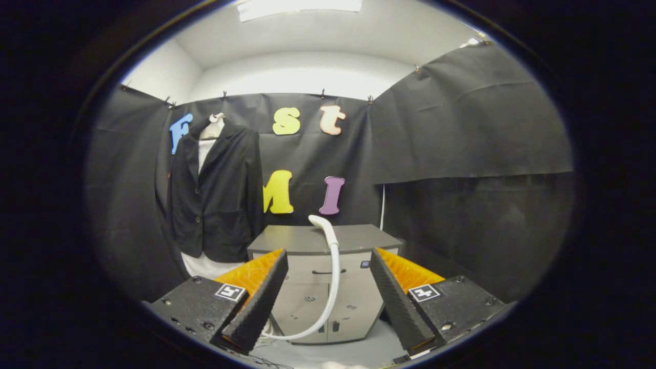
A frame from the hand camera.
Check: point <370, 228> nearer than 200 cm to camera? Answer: Yes
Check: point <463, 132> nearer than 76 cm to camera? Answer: Yes
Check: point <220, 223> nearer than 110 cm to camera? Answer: Yes
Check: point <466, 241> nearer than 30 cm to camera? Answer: No
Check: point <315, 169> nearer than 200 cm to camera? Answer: Yes
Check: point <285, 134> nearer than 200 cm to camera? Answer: Yes
